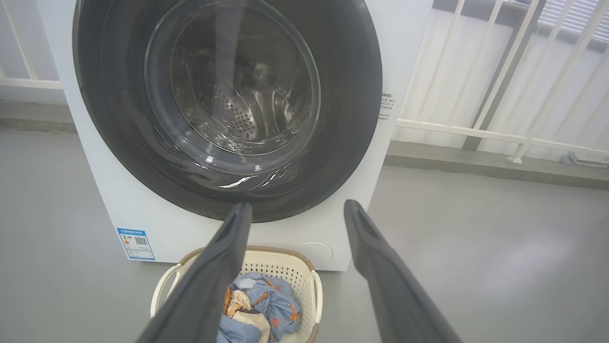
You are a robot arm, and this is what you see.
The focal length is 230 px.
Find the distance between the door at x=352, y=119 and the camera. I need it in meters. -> Roughly 0.365 m from the viewpoint.
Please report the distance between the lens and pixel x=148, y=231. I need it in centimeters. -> It's about 51.4 cm away.
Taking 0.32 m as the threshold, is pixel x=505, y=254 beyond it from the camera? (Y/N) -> Y
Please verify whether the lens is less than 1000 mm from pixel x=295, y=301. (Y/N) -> Y
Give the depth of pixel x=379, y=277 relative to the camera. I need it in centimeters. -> Somewhere near 7.4 cm.
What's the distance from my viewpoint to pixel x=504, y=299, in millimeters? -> Roughly 593 mm from the viewpoint.
